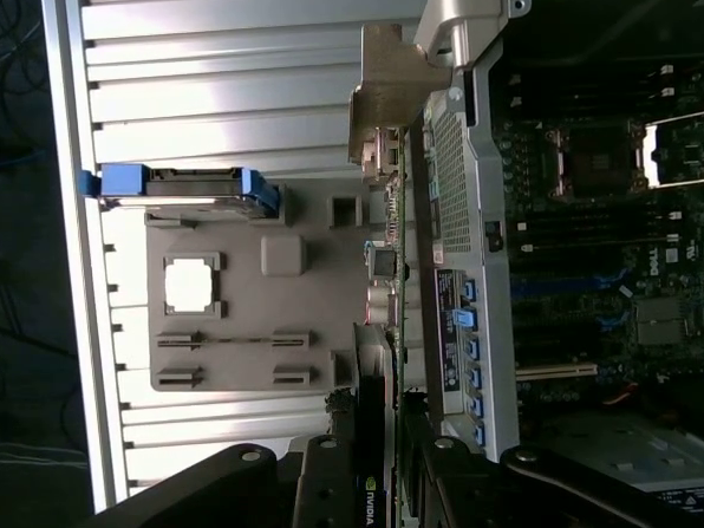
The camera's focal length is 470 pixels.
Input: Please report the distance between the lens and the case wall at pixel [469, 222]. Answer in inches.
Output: 12.6 inches.
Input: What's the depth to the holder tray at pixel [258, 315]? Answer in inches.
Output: 18.0 inches.
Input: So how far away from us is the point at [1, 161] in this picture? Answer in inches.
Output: 49.7 inches.
